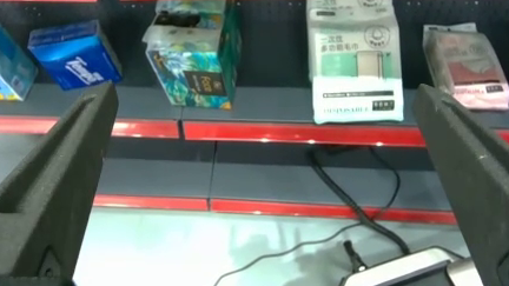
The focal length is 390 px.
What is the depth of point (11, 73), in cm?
79.7
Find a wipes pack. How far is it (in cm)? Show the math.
Location: (352, 26)
Endpoints: (310, 60), (399, 57)
Size in pixels = √((399 - 310)² + (60 - 57)²) = 89 px
Physical size ≈ 17.2 cm
Depth = focal length · physical size / size in pixels = 390 · 17.2 / 89 = 75.4 cm
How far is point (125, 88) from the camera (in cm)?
84.3
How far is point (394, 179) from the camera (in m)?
1.08
